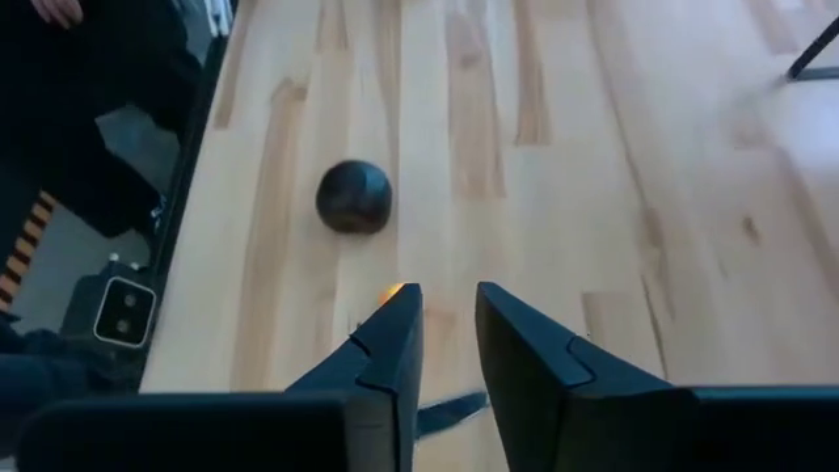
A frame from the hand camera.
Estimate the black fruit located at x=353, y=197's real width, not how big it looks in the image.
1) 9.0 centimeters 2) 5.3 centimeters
2) 5.3 centimeters
